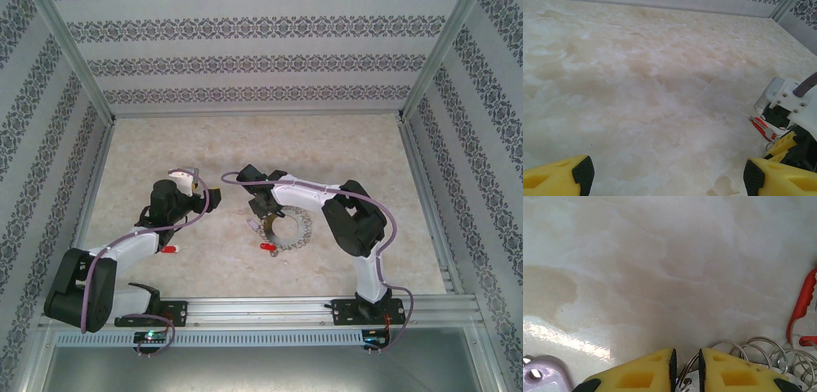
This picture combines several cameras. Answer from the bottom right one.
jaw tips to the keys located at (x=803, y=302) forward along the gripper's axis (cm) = 2.3
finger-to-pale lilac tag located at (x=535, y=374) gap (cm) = 7.2
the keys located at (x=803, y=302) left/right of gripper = right
